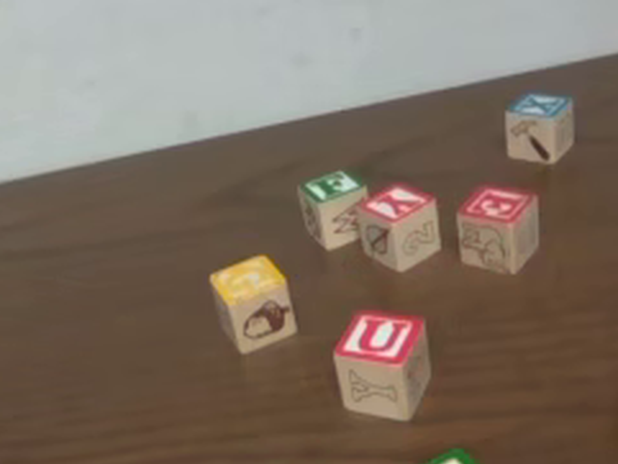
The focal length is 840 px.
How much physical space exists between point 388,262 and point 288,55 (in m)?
0.227

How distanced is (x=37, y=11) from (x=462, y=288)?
359 millimetres

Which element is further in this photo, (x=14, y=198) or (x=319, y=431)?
(x=14, y=198)

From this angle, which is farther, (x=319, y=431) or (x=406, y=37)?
(x=406, y=37)

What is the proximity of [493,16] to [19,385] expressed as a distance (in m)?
0.409

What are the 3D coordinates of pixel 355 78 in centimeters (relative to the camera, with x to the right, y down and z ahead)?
(3.3, -11.3, 61.6)

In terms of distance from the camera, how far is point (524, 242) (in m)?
0.416

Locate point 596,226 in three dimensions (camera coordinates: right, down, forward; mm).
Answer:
(147, -3, 436)

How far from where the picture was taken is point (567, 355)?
0.359 m

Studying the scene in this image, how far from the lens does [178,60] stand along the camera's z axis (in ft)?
1.960

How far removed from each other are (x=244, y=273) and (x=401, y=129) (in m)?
0.220

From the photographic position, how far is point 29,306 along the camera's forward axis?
46.8 cm

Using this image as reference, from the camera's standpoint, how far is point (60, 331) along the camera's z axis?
0.439 m

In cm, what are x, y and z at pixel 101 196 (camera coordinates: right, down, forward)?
(-14.6, -2.5, 57.6)

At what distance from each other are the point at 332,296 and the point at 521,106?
6.94 inches

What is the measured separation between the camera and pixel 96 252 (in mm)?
507

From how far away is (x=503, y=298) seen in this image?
0.398m

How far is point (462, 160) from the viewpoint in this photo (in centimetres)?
52.5

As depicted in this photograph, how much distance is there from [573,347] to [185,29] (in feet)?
1.172

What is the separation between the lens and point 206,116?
24.38 inches

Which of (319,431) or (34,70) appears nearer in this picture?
(319,431)
